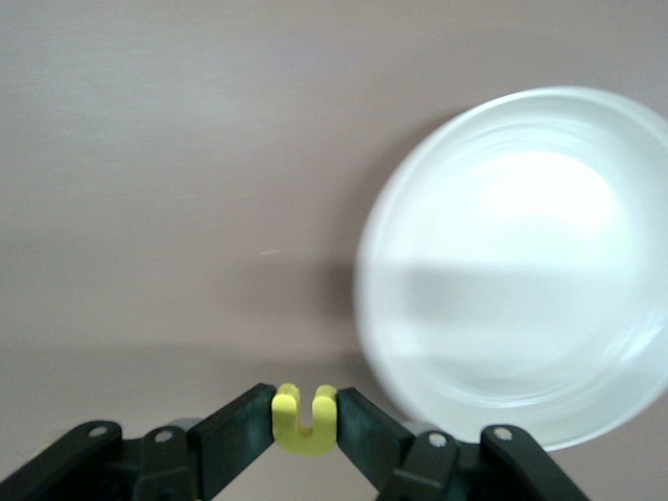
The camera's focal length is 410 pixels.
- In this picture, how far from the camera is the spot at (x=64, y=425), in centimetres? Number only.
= 23
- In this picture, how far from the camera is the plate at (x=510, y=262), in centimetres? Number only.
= 23
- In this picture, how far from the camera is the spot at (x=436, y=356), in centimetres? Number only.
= 24
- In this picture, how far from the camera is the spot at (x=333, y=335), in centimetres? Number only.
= 23
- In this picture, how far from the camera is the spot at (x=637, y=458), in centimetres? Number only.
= 26
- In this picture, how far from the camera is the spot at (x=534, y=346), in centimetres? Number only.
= 24
